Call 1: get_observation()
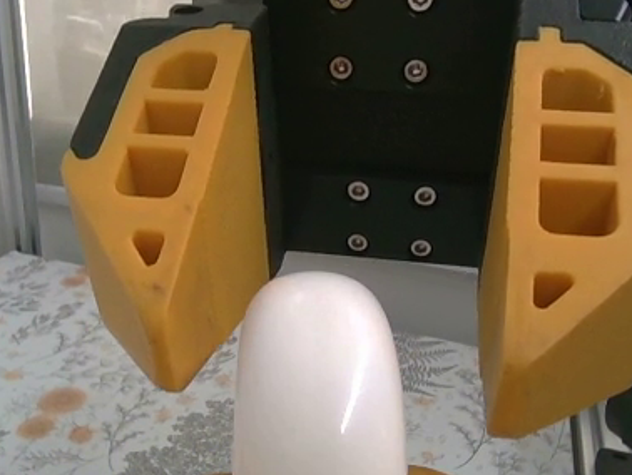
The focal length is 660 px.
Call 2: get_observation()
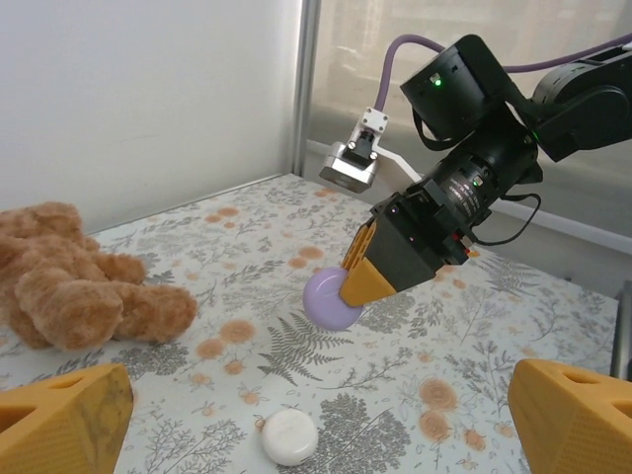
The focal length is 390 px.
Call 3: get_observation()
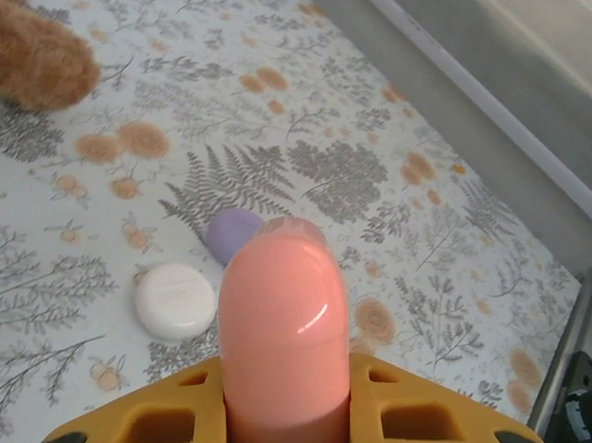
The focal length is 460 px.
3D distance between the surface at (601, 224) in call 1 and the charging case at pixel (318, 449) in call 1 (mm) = 56
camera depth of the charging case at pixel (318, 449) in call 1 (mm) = 68
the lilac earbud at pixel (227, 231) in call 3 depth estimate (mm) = 324
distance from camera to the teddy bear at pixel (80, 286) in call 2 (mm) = 341
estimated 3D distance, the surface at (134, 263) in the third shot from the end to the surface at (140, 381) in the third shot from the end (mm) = 541
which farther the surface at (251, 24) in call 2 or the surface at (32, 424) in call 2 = surface at (251, 24) in call 2
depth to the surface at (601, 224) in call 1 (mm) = 97
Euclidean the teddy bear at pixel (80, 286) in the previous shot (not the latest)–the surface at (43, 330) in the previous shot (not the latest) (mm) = 49
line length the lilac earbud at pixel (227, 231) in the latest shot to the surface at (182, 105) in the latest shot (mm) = 154
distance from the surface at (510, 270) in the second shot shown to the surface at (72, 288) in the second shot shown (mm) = 642
